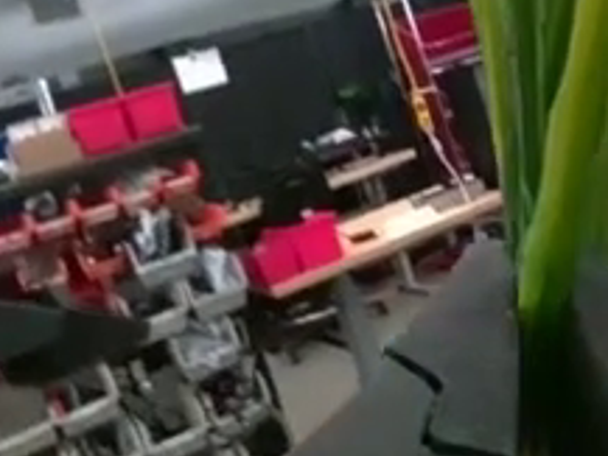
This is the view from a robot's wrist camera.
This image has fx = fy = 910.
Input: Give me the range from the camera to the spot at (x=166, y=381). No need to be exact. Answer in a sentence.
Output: That's 8 feet.
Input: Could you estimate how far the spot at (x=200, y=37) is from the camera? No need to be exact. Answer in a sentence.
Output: The spot at (x=200, y=37) sits about 16 feet away.
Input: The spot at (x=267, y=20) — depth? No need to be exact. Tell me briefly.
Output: Depth: 16 feet.
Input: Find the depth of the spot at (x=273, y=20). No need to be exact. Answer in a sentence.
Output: Its depth is about 16 feet.
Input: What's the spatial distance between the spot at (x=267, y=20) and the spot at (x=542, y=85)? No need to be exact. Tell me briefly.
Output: Approximately 16 feet.
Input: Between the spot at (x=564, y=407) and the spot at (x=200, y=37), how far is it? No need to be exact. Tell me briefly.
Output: ~16 feet
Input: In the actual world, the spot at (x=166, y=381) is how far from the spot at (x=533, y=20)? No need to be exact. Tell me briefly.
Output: About 8 feet.
